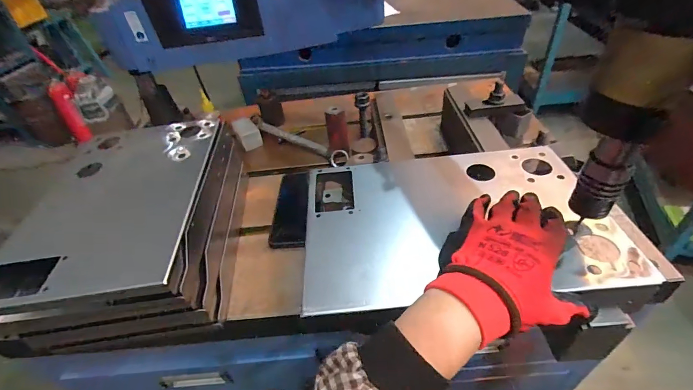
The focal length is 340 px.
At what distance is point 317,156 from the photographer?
68.2 cm

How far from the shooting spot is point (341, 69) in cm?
128.2

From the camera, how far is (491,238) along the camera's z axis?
0.273 m

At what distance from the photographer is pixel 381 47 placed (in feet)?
3.994

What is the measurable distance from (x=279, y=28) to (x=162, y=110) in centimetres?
37.9

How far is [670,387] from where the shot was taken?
1.057 meters

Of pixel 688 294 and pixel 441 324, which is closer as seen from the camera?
pixel 441 324

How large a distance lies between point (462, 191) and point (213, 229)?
309 mm

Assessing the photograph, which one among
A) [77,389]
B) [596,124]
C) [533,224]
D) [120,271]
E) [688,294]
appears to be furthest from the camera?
[688,294]

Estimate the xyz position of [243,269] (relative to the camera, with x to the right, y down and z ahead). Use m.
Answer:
(-0.147, 0.107, 0.485)

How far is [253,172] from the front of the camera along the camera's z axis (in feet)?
2.159

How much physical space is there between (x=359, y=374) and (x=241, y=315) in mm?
256

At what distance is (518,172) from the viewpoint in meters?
0.396

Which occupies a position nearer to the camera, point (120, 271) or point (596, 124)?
point (596, 124)

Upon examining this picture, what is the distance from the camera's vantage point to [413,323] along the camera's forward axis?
0.787 feet

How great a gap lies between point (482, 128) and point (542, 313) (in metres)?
0.369

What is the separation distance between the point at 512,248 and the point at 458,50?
1.096 m

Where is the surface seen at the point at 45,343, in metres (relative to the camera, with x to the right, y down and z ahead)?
(-0.367, 0.181, 0.411)

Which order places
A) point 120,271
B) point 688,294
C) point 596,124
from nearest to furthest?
point 596,124 → point 120,271 → point 688,294

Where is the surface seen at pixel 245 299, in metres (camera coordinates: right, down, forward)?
(-0.134, 0.138, 0.448)

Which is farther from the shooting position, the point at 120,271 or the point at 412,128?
the point at 412,128

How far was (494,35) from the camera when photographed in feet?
3.622

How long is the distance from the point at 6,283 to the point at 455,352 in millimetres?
460
